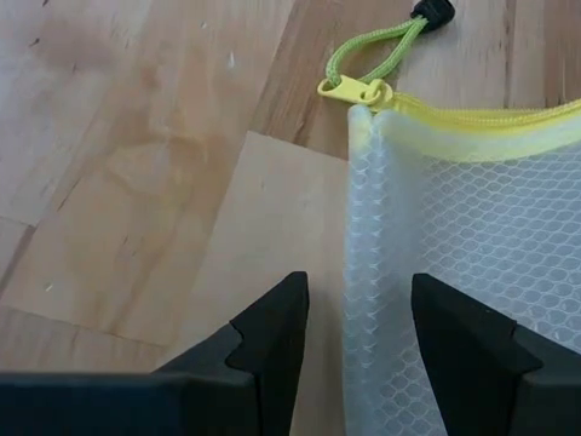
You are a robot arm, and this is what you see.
Guess how far the spot at pixel column 437, row 303 is from the lens. Tell me briefly.
The depth of the spot at pixel column 437, row 303 is 8.3 centimetres.
Guess how far the spot at pixel column 121, row 87 is from the lens. Tell me briefly.
The depth of the spot at pixel column 121, row 87 is 12.1 centimetres.
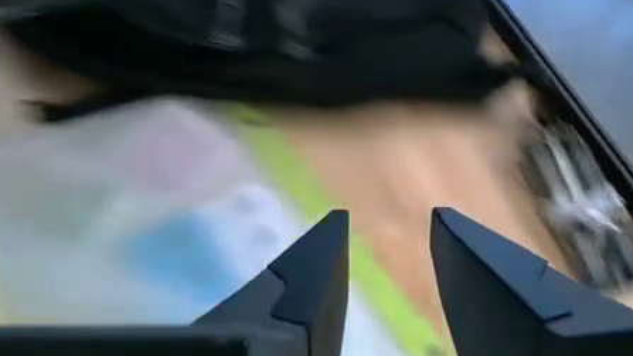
Guess how far the spot at pixel column 265, row 251 is from the lens. Tell me briefly.
The depth of the spot at pixel column 265, row 251 is 32.3 centimetres.
Guess how far the spot at pixel column 452, row 132 is from the lens. Tell me briefly.
The depth of the spot at pixel column 452, row 132 is 41.8 centimetres.
